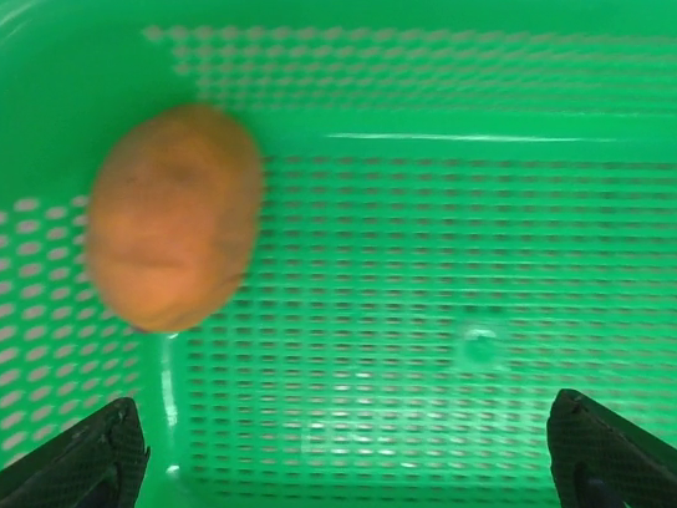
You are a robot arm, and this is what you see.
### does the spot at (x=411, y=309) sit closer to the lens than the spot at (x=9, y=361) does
No

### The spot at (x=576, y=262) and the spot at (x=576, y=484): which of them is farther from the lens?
The spot at (x=576, y=262)

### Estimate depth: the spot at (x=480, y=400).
9.2 inches

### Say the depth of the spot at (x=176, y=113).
6.8 inches

